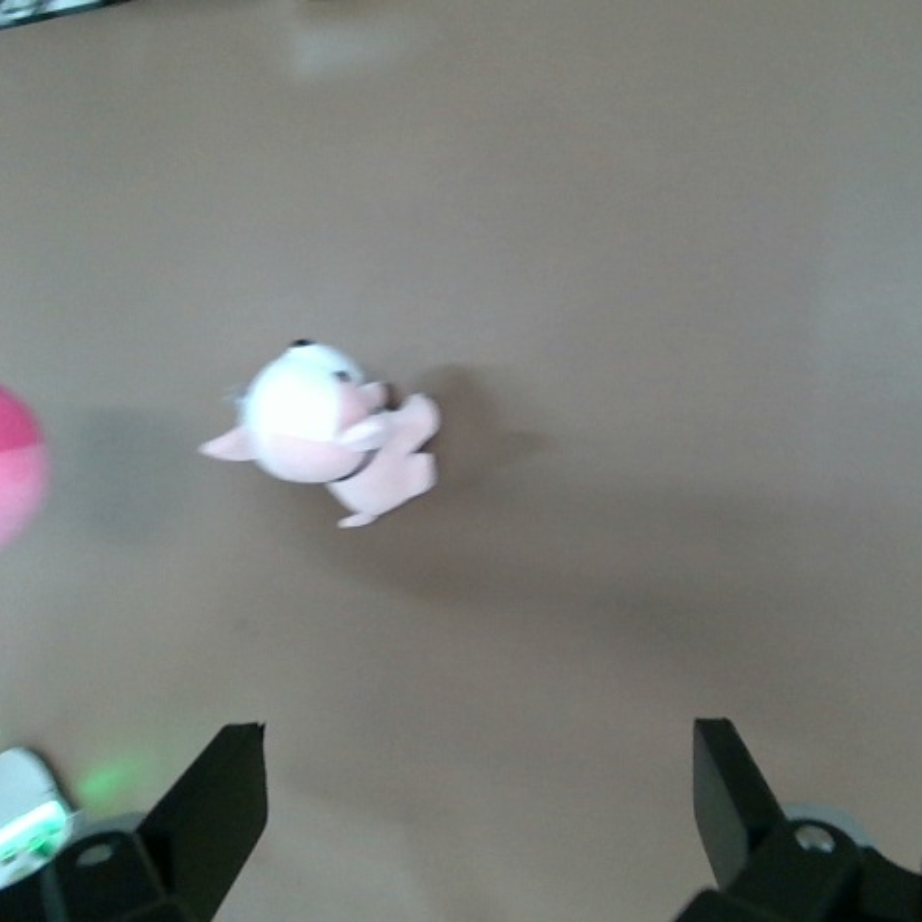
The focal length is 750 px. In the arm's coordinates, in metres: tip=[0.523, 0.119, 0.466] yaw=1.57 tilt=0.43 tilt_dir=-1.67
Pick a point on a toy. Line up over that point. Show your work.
Toy: at (317, 423)
Spot straight below the gripper: (754, 494)
Gap right in the image ≈ -0.307 m
Gap up in the image ≈ 0.063 m
Image right, in the arm's axes = (cos(yaw), sin(yaw)) = (cos(1.57), sin(1.57)) = (0.001, 1.000)
Image up, in the arm's axes = (-sin(yaw), cos(yaw)) = (-1.000, 0.001)
Move = gap right * image right + gap up * image up = -0.307 * (0.001, 1.000) + 0.063 * (-1.000, 0.001) = (-0.063, -0.307) m
Goal = tip + move = (0.523, 0.119) + (-0.063, -0.307) = (0.460, -0.188) m
Distance to move = sqrt((-0.063)^2 + (-0.307)^2) = 0.313 m
Lined up before moving (within 0.02 m)? 0.313 >= 0.02, so no
